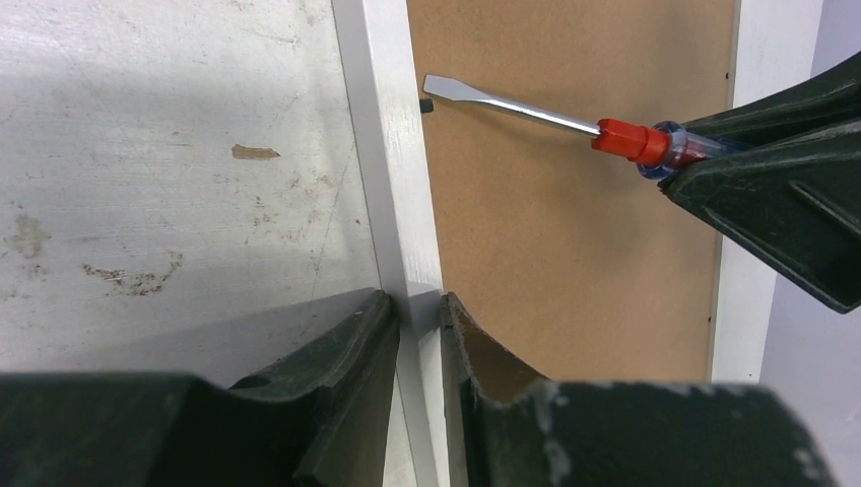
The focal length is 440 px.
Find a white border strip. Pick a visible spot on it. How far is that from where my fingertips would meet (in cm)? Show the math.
Where the fingertips would meet: pixel (412, 299), depth ≈ 14.9 cm
White border strip: pixel (372, 22), depth ≈ 12.3 cm
Ahead = object depth − fingertip depth = 12.3 − 14.9 = -2.6 cm
Right of the fingertips ≈ -1.1 cm
Down from the fingertips ≈ -8.0 cm
Total distance = √(ahead² + right² + down²) = √((-2.6)² + (-1.1)² + (-8.0)²) = 8.5 cm
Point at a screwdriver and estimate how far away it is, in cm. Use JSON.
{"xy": [662, 147], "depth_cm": 15.6}
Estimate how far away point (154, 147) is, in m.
0.101
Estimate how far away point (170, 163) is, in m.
0.103
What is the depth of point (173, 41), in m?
0.100
